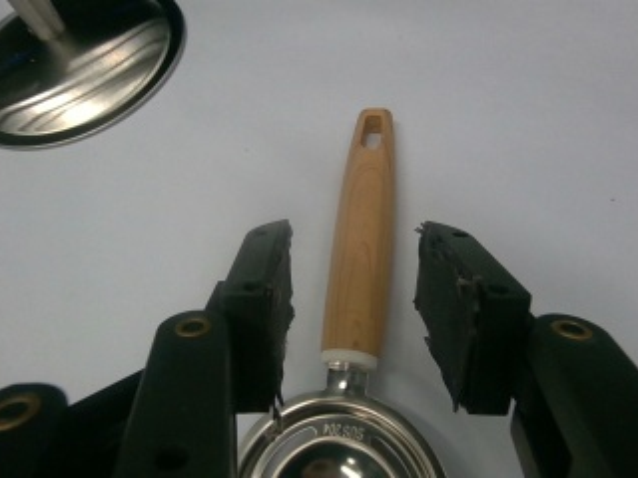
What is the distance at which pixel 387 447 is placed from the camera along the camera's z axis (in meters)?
0.141

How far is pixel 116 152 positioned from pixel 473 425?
0.692ft

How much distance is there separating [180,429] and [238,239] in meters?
0.148

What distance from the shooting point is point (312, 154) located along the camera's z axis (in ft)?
0.702

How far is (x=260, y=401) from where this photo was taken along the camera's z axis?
7.8 cm

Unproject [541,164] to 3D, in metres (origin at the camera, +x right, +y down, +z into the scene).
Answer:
(0.101, -0.034, 0.197)

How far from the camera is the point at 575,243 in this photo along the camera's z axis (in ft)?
0.588

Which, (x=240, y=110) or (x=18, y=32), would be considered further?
(x=18, y=32)

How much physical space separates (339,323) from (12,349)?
144mm

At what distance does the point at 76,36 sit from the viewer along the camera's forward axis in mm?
260

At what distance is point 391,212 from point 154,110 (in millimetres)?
148

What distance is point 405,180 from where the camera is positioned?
201 mm

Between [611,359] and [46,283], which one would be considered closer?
[611,359]

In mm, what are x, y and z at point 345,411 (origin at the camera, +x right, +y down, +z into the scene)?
(9, 58, 146)

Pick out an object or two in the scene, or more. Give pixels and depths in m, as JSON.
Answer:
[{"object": "scoop", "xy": [361, 259], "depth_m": 0.166}]

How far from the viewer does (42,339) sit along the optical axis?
18.4 centimetres

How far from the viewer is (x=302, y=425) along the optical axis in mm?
148

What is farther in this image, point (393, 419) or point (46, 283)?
point (46, 283)
